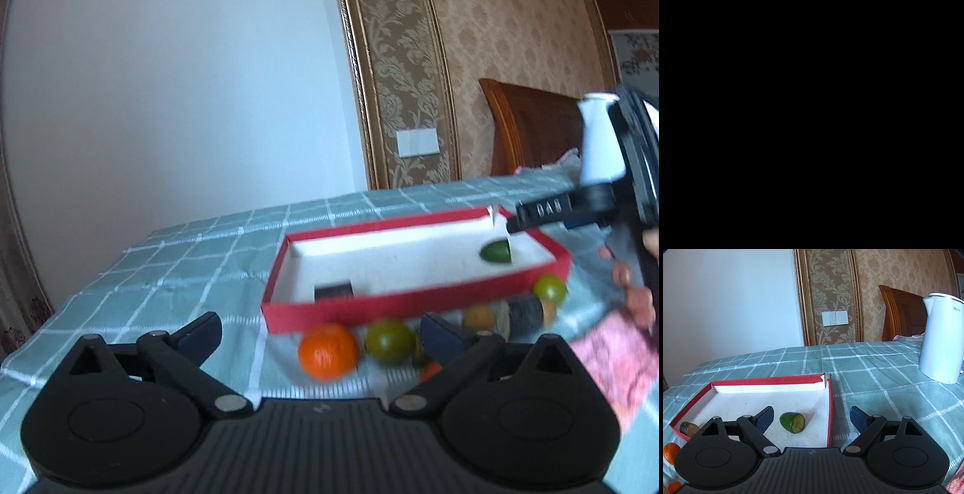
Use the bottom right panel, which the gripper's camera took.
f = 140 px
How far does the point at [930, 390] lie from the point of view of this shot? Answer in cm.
24.0 centimeters
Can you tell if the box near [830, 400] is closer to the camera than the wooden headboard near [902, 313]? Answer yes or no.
yes
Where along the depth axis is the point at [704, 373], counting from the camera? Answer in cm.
48.6 centimeters
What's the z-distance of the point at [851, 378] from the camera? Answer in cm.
33.4 centimeters
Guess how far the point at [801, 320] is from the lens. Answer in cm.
77.6 centimeters
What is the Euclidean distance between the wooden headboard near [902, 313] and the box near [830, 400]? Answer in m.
1.074 meters
